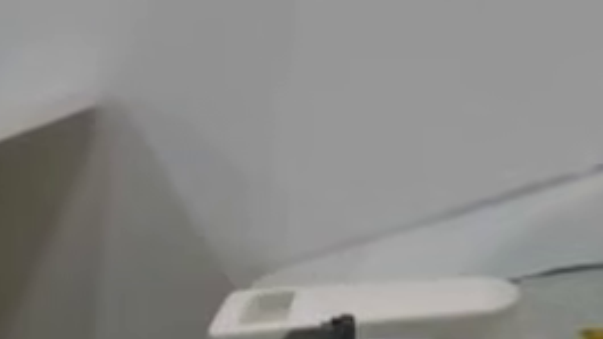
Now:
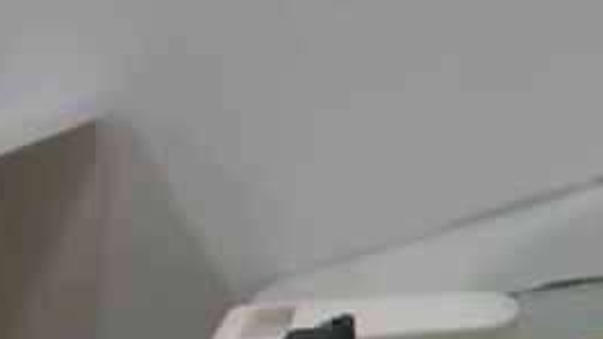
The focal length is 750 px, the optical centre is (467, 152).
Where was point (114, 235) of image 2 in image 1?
[114, 223]
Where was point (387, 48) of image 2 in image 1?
[387, 35]
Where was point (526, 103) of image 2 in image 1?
[526, 90]
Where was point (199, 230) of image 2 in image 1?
[198, 218]
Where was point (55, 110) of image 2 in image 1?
[53, 98]
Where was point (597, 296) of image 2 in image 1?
[597, 283]
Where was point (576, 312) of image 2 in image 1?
[576, 299]
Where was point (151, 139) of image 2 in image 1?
[149, 127]
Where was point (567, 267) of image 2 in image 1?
[567, 254]
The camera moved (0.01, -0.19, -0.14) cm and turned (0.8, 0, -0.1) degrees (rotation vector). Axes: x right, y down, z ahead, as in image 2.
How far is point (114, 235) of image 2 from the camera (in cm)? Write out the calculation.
Same point in image 1: (114, 223)
Lens distortion: small
Corrected for the turn = (114, 223) rotated by (-0.8, 0, 0.1) degrees = (113, 233)
Shift in y = 233 - 235 = -2 px, too small to triangulate
Estimated depth ~ 70.5 cm
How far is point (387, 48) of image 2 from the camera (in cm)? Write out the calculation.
Same point in image 1: (387, 35)
Lens distortion: small
Corrected for the turn = (387, 35) rotated by (-0.8, 0, 0.1) degrees = (387, 46)
Shift in y = 46 - 48 = -2 px, too small to triangulate
Estimated depth ~ 65.0 cm
